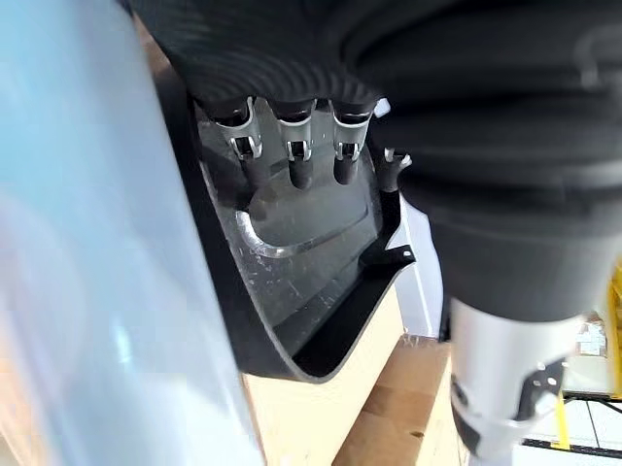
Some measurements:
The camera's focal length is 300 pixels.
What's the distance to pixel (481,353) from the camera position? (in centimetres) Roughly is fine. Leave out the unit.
7
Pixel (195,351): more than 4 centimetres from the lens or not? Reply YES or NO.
YES
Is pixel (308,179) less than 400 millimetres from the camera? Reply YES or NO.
YES
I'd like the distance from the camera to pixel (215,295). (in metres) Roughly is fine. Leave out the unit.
0.11
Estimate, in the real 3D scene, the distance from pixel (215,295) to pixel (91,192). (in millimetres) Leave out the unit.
49
